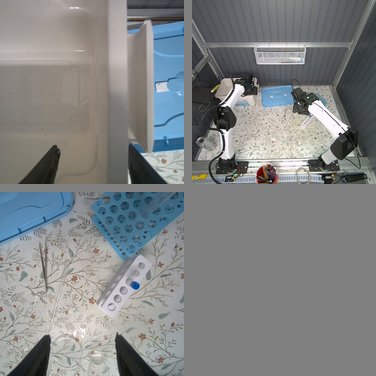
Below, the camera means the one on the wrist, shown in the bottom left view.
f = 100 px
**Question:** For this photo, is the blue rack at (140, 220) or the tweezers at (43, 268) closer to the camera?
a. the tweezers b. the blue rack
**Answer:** b

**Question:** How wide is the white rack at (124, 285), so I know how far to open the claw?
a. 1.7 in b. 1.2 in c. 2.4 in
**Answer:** c

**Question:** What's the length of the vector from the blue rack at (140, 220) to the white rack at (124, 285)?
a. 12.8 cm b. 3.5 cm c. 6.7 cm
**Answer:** a

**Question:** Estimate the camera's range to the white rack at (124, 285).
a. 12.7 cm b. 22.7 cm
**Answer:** b

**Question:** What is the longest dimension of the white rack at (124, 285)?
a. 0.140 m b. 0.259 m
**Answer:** a

